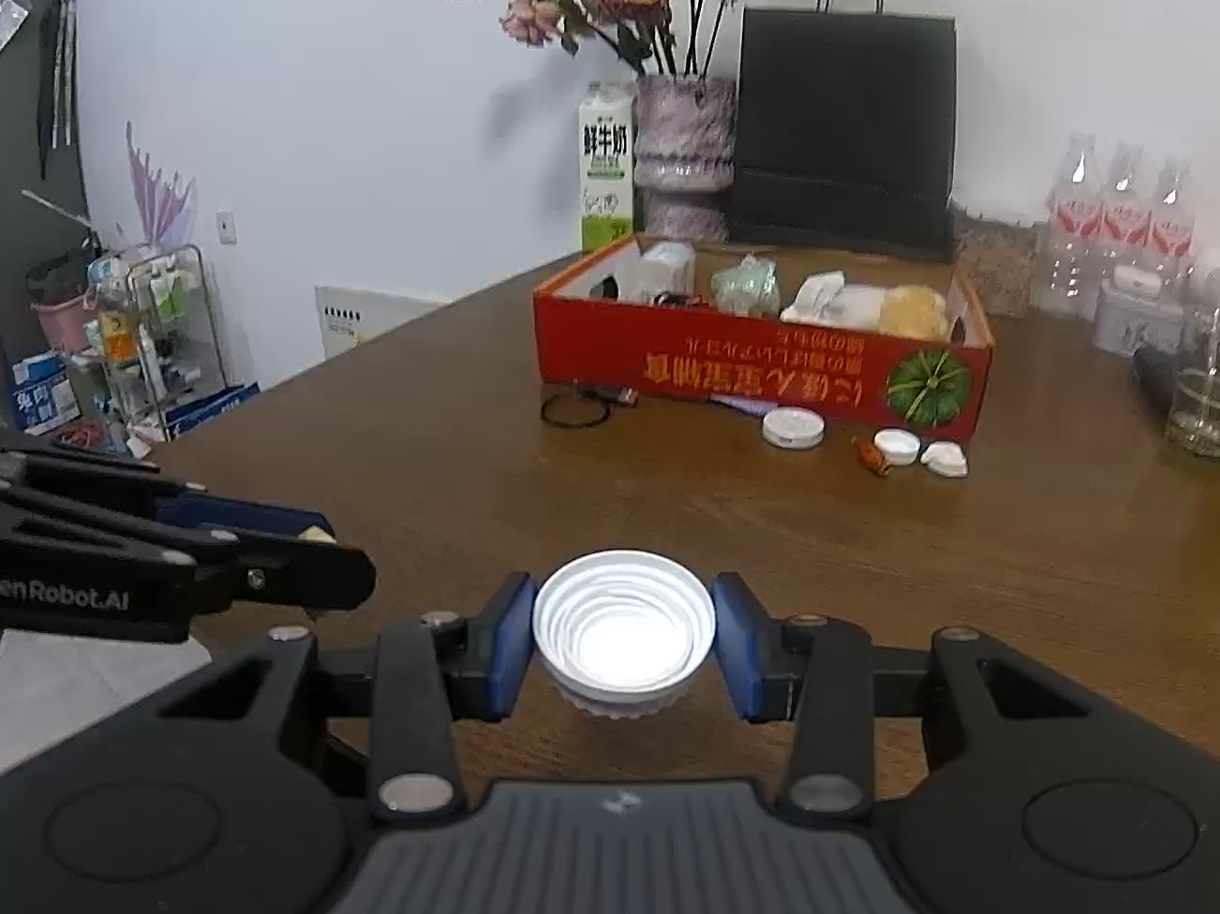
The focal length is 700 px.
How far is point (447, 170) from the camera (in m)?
1.138
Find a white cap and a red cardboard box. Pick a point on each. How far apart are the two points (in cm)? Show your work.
White cap: at (787, 426), depth ≈ 45.0 cm
Red cardboard box: at (928, 388), depth ≈ 43.4 cm
Difference in the image plane ≈ 9.8 cm
Depth difference = 45.0 - 43.4 = 1.6 cm
Total distance = √(difference in the image plane² + depth difference²) = √(9.8² + 1.6²) = 9.9 cm
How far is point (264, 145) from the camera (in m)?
1.356
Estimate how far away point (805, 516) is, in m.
0.377
